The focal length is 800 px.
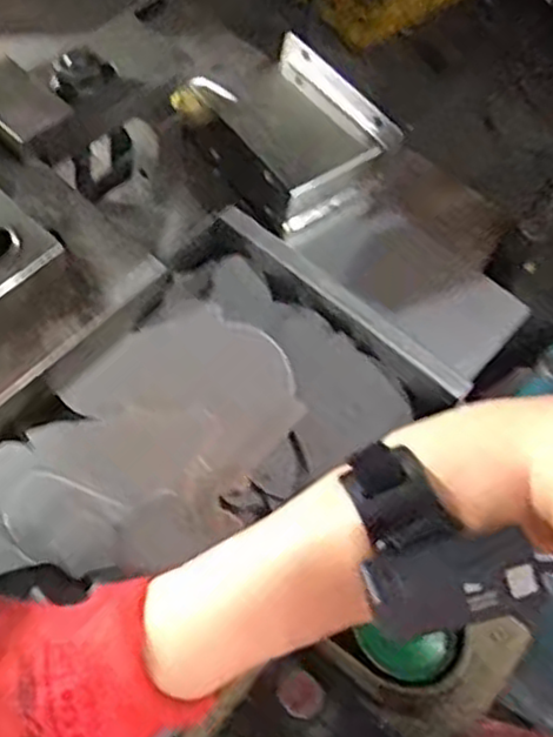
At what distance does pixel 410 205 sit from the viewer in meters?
0.786

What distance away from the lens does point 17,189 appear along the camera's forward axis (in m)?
0.529

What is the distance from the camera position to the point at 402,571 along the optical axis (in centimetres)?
36.2

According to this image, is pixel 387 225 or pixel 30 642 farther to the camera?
pixel 387 225

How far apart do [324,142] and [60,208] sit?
0.354 m

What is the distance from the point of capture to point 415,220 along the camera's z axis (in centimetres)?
78.2

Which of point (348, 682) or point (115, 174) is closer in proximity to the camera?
point (348, 682)

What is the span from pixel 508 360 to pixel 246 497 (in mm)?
984

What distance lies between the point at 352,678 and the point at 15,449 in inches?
12.16

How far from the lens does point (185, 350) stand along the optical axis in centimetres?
55.9

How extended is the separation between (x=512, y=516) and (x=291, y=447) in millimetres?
217

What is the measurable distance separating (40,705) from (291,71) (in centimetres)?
64.2

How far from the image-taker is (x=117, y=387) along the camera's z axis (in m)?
0.537

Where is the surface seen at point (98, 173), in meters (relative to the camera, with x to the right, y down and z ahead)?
(-0.175, -0.191, 0.754)

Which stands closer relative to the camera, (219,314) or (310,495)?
(310,495)

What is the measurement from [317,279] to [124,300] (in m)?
0.186

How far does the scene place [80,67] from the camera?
575 millimetres

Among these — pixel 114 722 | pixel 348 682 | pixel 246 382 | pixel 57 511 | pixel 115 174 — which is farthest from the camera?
pixel 115 174

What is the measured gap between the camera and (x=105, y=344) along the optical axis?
1.801ft

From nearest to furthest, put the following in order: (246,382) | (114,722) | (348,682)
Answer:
(114,722), (246,382), (348,682)

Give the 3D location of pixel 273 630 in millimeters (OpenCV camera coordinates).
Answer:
(-4, 116, 391)

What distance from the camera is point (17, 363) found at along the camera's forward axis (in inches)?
18.88

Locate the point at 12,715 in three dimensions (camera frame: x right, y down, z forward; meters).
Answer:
(-0.122, 0.156, 0.383)
